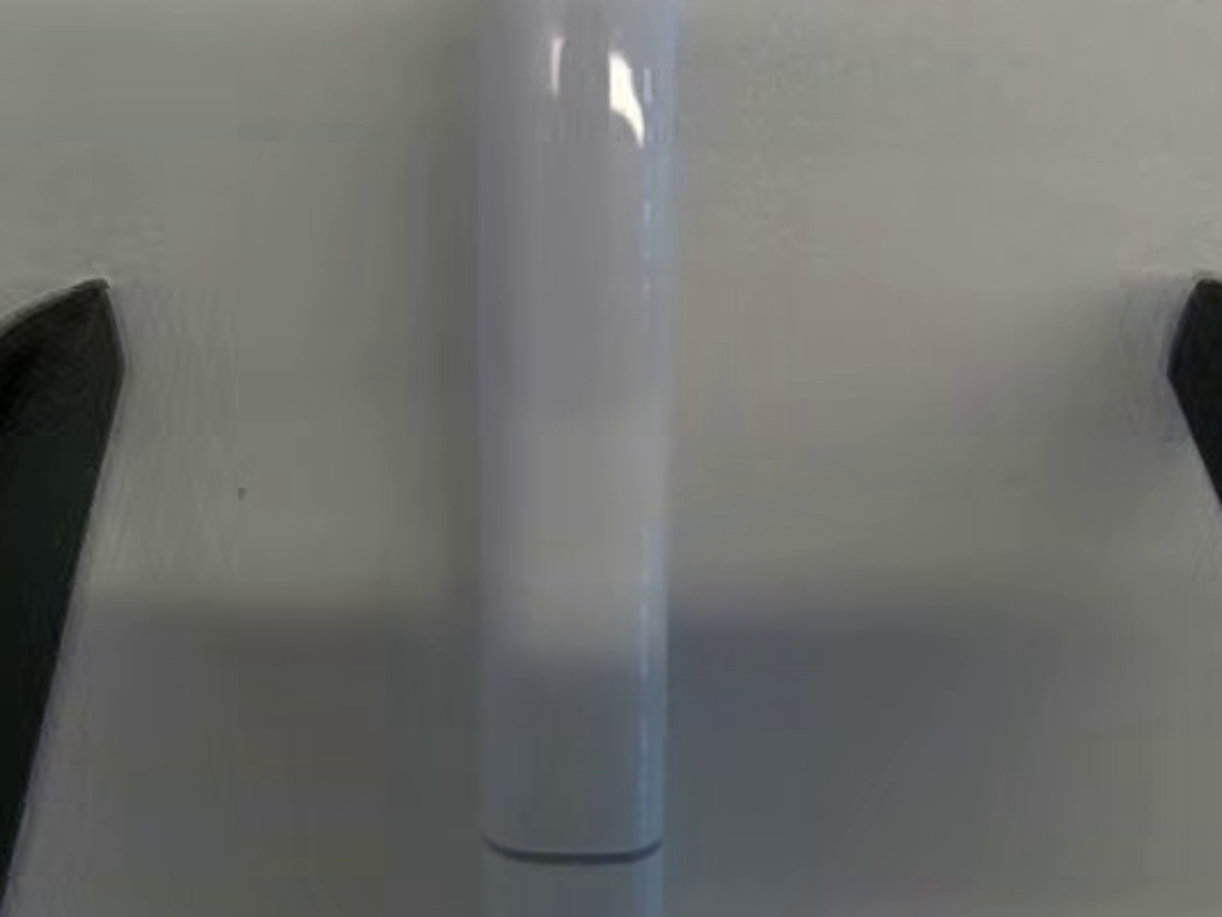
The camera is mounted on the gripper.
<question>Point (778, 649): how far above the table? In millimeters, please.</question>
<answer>0 mm</answer>
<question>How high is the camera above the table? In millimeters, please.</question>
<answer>136 mm</answer>
